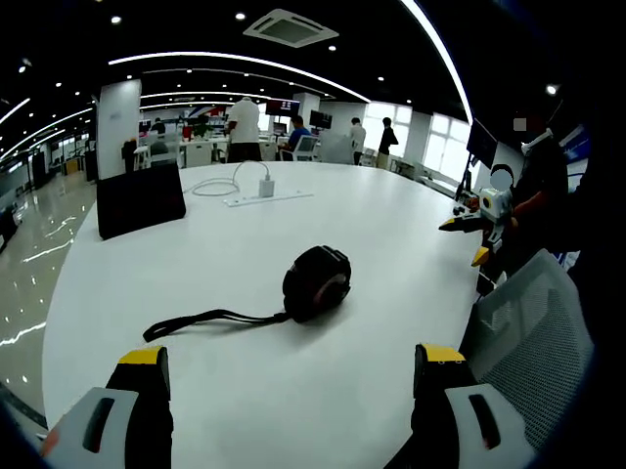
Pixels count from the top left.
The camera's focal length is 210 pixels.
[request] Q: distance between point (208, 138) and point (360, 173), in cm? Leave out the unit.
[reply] 311.4
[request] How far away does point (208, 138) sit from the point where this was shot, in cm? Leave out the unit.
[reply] 312.4
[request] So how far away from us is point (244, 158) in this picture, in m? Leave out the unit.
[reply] 2.849
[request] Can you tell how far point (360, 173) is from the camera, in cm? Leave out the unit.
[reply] 130.6
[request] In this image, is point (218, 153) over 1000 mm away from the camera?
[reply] Yes.
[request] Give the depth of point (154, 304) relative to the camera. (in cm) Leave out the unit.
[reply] 22.4
